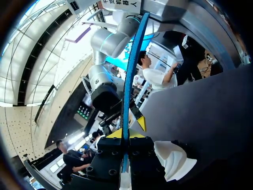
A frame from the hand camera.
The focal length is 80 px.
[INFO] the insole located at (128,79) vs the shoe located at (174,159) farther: The shoe
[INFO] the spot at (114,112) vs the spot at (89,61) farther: The spot at (89,61)
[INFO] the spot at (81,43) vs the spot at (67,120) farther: The spot at (67,120)
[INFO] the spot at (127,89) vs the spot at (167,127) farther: The spot at (167,127)
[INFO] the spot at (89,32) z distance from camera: 353.2 cm
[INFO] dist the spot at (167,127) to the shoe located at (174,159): 23.9 cm
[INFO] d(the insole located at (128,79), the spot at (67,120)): 737.2 cm
